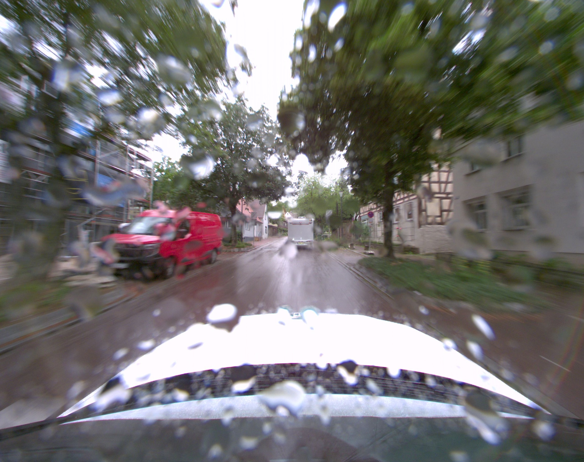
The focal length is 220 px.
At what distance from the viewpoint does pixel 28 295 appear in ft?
12.8

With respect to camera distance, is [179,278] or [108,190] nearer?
[108,190]

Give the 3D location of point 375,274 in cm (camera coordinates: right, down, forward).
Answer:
(245, 137, 673)

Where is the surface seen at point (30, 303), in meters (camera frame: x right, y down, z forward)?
(-4.70, 1.28, 3.87)

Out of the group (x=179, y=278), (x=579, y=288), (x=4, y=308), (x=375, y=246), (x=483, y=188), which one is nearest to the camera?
(x=4, y=308)

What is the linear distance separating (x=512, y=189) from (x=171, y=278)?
12.5 metres

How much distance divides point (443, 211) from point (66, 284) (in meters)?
17.3

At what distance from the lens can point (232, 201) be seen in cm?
1683

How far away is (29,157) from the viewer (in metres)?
4.69

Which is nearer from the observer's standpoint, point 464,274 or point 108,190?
point 464,274

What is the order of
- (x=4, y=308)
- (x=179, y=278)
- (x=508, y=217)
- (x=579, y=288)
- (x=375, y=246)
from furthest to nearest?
1. (x=375, y=246)
2. (x=508, y=217)
3. (x=179, y=278)
4. (x=579, y=288)
5. (x=4, y=308)

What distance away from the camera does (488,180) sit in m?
8.89

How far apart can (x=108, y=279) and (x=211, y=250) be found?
515cm

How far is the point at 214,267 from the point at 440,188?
1422 centimetres

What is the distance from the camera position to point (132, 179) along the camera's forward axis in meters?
18.6

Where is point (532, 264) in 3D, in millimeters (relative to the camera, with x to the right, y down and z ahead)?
(6627, 977, 6138)

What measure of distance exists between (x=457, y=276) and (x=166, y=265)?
822cm

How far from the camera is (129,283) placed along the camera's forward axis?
6.55m

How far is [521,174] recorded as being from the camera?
764 cm

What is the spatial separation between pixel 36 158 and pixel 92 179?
13.3 metres

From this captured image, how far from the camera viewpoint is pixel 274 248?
64.1 feet

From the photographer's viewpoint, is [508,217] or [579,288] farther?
[508,217]

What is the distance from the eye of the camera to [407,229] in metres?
14.9
